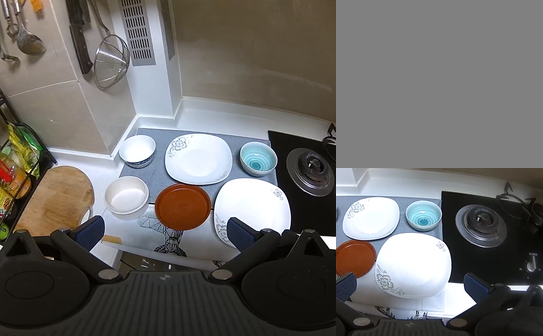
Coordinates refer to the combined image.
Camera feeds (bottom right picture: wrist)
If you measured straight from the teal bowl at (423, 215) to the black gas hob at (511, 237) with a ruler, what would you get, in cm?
33.7 cm
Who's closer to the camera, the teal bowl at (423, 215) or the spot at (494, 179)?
The teal bowl at (423, 215)
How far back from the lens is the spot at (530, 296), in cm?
8.5 cm
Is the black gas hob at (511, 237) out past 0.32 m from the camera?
Yes
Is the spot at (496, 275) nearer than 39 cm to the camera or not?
No
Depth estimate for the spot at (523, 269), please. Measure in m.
0.520 m
